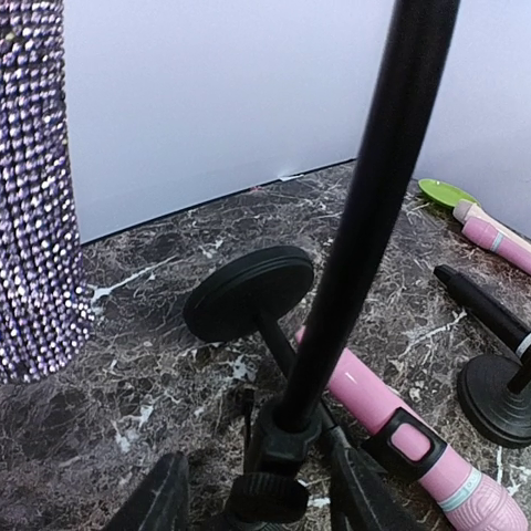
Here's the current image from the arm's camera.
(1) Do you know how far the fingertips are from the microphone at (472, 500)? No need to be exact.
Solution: approximately 20 cm
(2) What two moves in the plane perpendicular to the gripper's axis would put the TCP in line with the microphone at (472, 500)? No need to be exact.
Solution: right: 14 cm, then down: 13 cm
